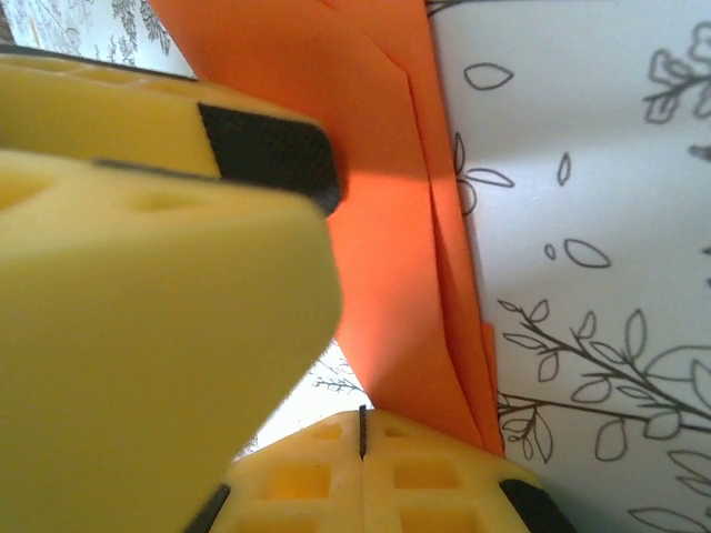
### Distance from point (388, 207) to point (87, 151)?
(a) 45 mm (b) 88 mm (c) 63 mm (d) 123 mm
(a) 45 mm

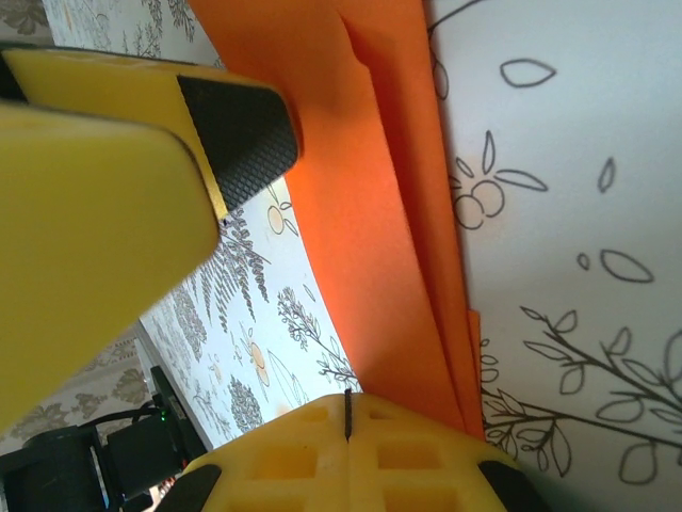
### Distance from point (199, 56) to point (500, 147)?
(a) 61 mm (b) 106 mm
(b) 106 mm

